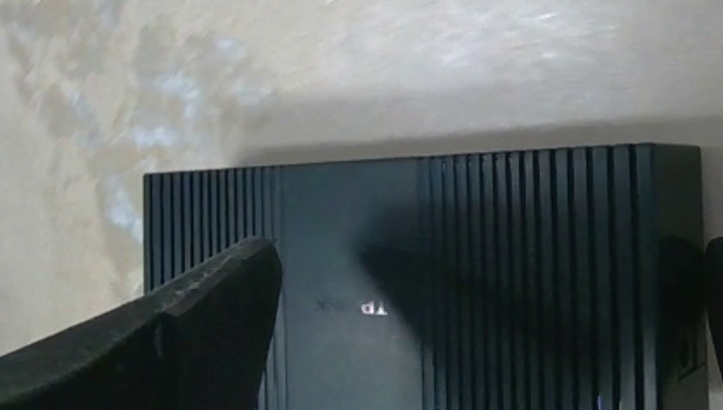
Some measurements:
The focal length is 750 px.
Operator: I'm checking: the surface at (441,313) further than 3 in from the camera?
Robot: Yep
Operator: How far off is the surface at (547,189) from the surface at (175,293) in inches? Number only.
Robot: 2.5
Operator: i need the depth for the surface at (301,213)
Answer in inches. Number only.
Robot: 6.8
